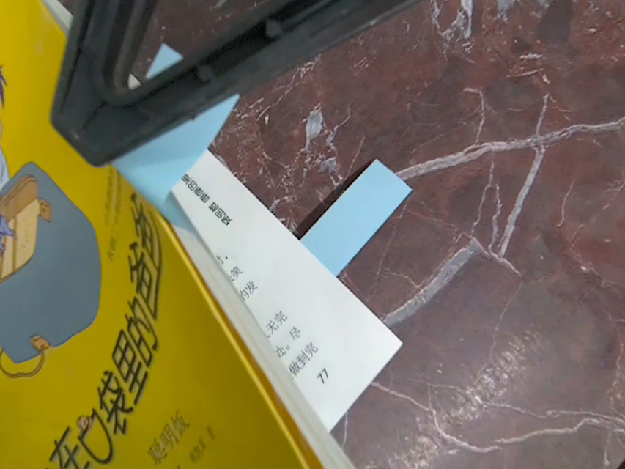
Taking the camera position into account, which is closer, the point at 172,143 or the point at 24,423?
the point at 172,143

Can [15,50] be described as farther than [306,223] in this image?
No

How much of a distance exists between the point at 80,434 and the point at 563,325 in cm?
18.9

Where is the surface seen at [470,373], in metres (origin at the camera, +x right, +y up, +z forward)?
(0.059, -0.051, 0.211)

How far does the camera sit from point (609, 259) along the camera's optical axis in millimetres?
233

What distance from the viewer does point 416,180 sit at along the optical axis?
22.5 centimetres

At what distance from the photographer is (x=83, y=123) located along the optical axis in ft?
0.313

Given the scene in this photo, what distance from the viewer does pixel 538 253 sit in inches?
8.96

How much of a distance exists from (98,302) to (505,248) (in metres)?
0.167

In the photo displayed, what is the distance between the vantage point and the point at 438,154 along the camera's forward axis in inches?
9.03

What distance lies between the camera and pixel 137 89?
9.3cm

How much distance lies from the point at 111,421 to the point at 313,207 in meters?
0.113

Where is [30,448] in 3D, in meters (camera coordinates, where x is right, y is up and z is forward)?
(-0.097, -0.069, 0.157)

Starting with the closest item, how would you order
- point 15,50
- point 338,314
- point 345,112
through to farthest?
point 15,50
point 338,314
point 345,112

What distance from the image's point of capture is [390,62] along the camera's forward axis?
0.235 meters

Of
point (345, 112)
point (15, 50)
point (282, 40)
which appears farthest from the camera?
point (345, 112)

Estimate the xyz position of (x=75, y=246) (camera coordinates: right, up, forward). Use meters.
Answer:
(-0.076, -0.004, 0.147)

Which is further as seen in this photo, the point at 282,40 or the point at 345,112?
the point at 345,112

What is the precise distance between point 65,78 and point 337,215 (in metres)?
0.138

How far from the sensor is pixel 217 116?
101 millimetres

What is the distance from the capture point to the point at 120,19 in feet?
0.303

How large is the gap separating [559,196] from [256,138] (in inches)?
5.23

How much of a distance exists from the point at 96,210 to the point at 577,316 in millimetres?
193
